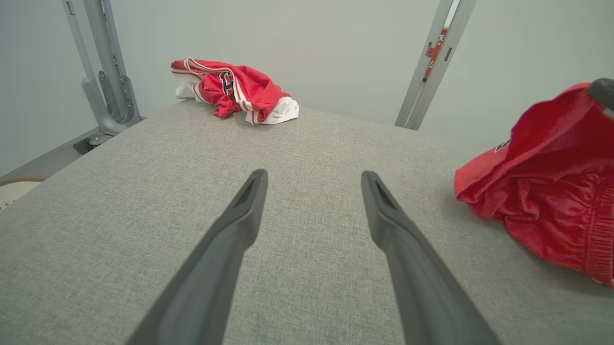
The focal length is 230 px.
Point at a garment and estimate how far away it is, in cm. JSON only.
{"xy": [224, 85], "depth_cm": 38.3}
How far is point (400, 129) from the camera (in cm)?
45.2
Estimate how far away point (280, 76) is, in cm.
74.6
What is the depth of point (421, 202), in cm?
26.8
